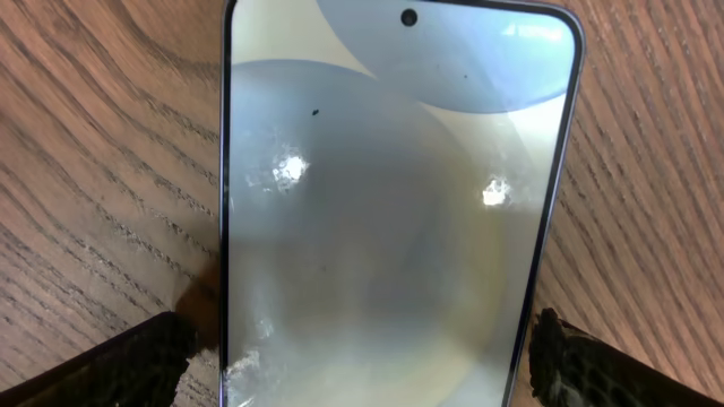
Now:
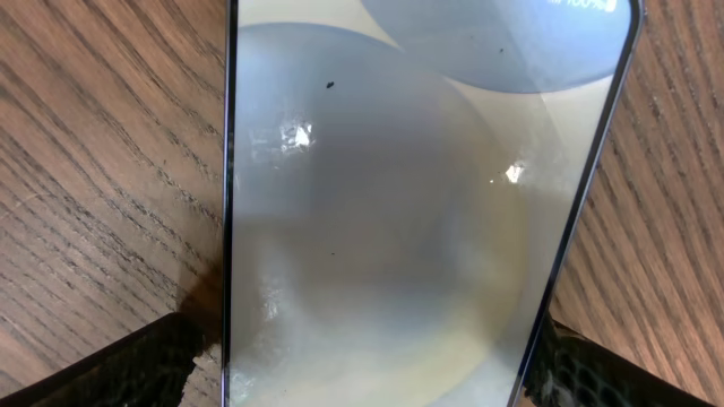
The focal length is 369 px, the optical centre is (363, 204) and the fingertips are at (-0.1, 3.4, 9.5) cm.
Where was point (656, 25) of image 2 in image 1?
[592, 51]
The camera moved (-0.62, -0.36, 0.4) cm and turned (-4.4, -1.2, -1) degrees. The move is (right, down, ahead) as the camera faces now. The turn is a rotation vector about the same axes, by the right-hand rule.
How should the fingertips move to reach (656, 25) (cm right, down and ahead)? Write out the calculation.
Same point in image 1: (592, 51)
Lens distortion: small
Without the rotation = (592, 51) rotated by (4.4, 1.2, 1) degrees = (614, 19)
Parallax in x = 614 - 656 = -42 px
Pixels from centre = 614 - 363 = 251 px
Depth = (focal length * move right - pixels from centre * move ahead) / parallax = (369 * (-0.62) - 251 * 0.4) / (-42) = (-228.78 - 100.4) / (-42) = -329.18 / (-42) = 7.8 cm
Right of the camera = (x - centre x) * depth / focal length = (656 - 363) * 7.8 / 369 = 6.2 cm
Down from the camera = (y - centre y) * depth / focal length = (25 - 204) * 7.8 / 369 = -3.8 cm
From the fingertips = (right, down, depth) - fingertips = (6.2, -3.8, 7.8) - (-0.1, 3.4, 9.5) = (6.3, -7.2, -1.7) cm
Is that point where the fingertips would close? no
